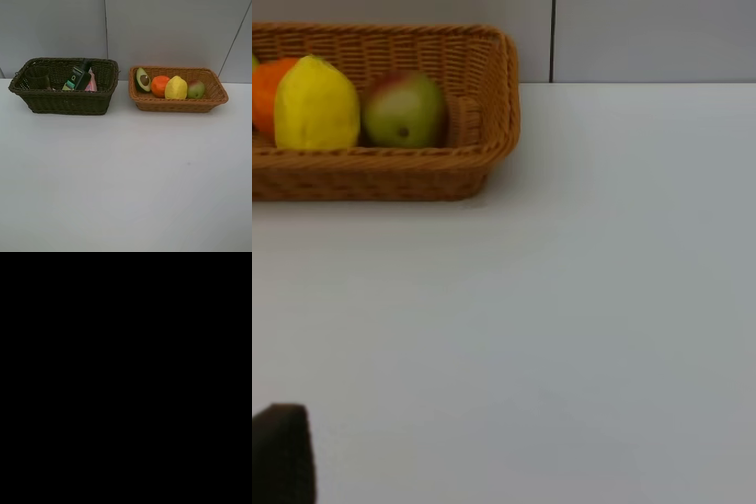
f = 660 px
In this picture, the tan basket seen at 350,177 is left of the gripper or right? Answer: Relative to my fingers, the tan basket seen at 350,177 is on my left.
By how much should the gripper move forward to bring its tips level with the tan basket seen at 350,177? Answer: In the pointing direction, the distance still to close between the jaws and the tan basket seen at 350,177 is 0.409 metres.
